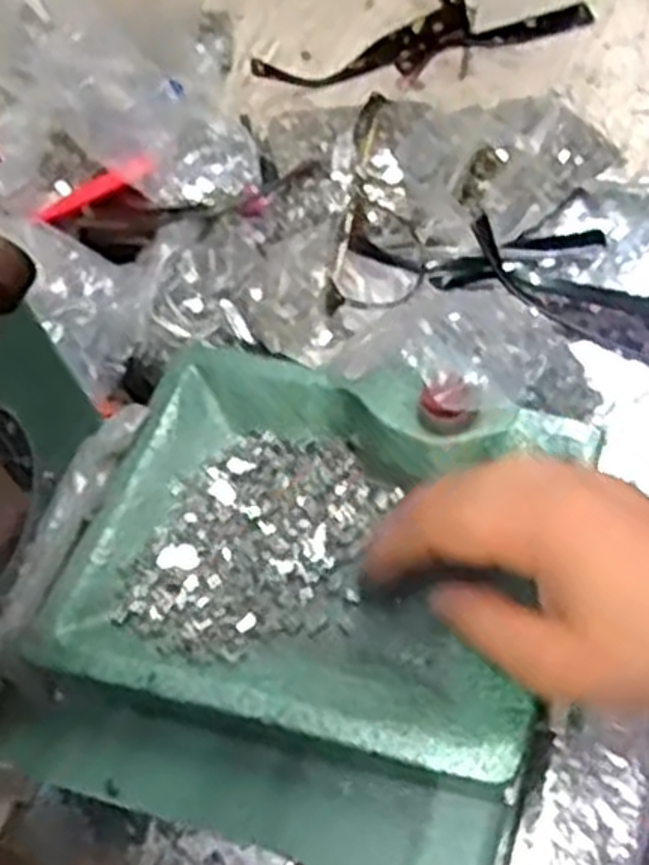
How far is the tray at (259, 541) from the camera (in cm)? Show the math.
Endpoints: (55, 579), (534, 710)
Real size ≈ 19.8 cm
Size in pixels = sqrt((534 - 55)^2 + (710 - 579)^2) = 497 px
Focal length ≈ 1070 px
Distance from the camera = focal length * real size / size in pixels = 1070 * 19.8 / 497 = 42.6 cm
